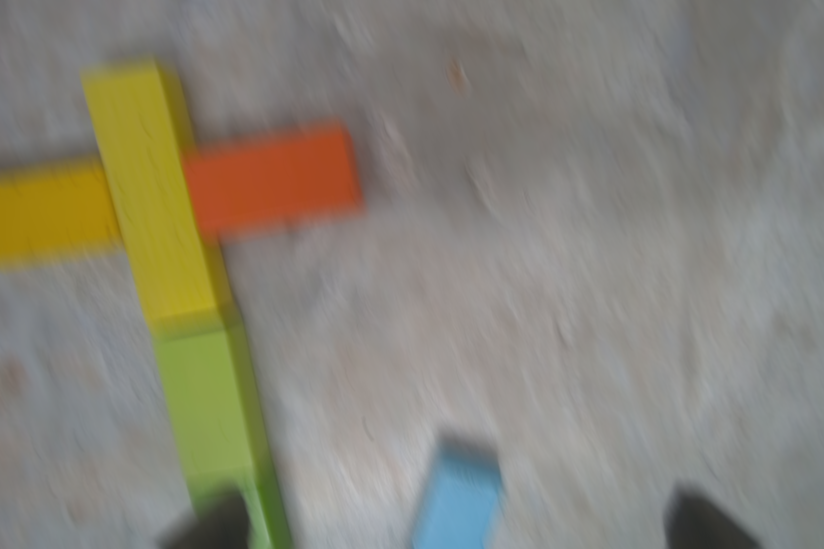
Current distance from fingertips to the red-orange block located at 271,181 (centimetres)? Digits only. 12.5
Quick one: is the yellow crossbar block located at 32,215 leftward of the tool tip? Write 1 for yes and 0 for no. 1
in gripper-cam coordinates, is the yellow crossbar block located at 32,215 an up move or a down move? up
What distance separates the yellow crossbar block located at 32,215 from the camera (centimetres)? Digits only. 16.3
